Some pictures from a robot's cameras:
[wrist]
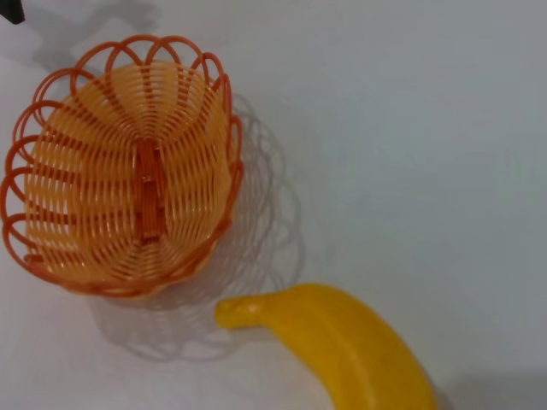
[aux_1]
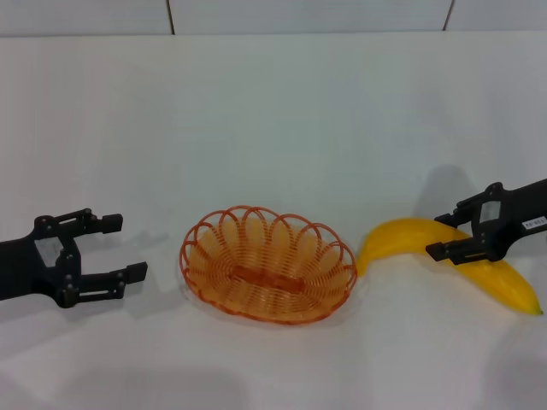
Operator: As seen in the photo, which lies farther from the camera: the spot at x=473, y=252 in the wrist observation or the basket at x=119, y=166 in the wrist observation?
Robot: basket at x=119, y=166 in the wrist observation
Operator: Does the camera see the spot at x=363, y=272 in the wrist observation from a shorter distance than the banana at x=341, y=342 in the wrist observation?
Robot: no
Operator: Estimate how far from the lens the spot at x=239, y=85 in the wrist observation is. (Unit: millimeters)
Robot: 348
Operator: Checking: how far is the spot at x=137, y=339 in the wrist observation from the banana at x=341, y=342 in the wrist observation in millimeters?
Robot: 103
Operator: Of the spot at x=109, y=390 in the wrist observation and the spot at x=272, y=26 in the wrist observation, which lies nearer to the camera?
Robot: spot at x=109, y=390 in the wrist observation
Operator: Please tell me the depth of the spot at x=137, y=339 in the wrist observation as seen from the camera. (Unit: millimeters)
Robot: 245
